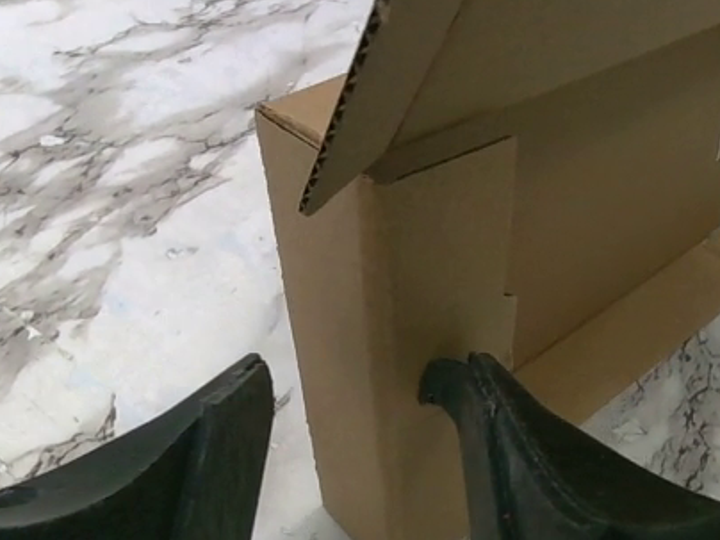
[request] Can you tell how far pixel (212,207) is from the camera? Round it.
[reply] 0.30 m
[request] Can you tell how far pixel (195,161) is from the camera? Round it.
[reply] 0.33 m
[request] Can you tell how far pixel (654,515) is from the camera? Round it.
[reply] 0.06 m
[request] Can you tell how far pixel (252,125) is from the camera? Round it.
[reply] 0.35 m
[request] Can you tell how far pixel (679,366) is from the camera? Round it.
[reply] 0.25 m
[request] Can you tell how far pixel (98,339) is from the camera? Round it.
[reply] 0.25 m
